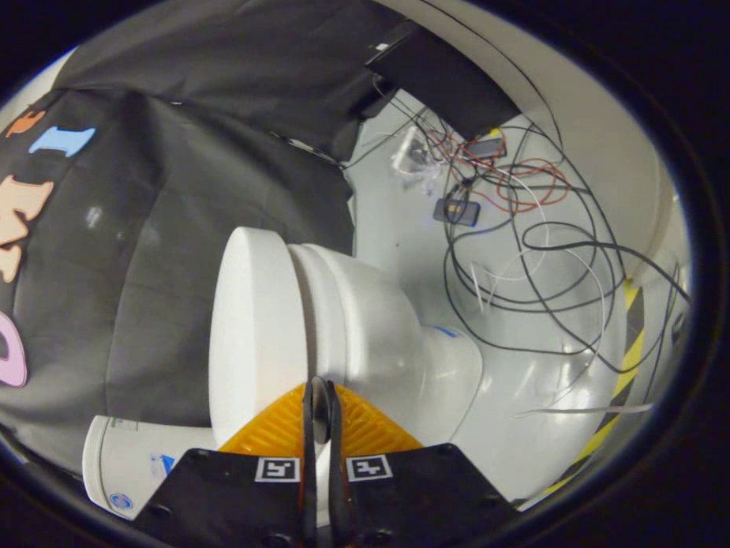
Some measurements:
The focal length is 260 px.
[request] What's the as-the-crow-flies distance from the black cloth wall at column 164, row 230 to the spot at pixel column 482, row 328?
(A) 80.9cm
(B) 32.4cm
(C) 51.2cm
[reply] A
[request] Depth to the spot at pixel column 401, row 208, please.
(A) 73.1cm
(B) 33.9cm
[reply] A
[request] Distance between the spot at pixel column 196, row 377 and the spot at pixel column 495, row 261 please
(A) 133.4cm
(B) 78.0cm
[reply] B
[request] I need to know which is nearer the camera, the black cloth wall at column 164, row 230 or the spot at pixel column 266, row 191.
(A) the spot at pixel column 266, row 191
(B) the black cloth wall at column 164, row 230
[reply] B
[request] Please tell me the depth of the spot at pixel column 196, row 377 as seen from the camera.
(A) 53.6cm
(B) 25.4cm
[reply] A
